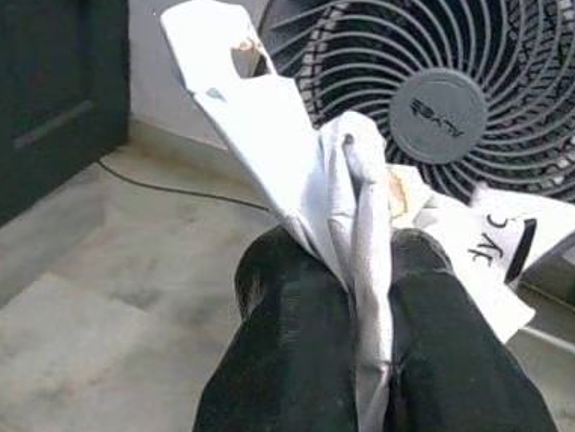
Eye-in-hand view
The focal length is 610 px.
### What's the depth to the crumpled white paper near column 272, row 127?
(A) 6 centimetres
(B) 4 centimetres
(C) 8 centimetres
(C) 8 centimetres

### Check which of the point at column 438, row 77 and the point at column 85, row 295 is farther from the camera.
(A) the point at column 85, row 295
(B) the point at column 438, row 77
(A) the point at column 85, row 295

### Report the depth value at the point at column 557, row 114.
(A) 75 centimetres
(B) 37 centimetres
(B) 37 centimetres

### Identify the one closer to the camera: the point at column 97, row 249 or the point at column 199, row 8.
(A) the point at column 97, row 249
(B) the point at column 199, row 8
(B) the point at column 199, row 8

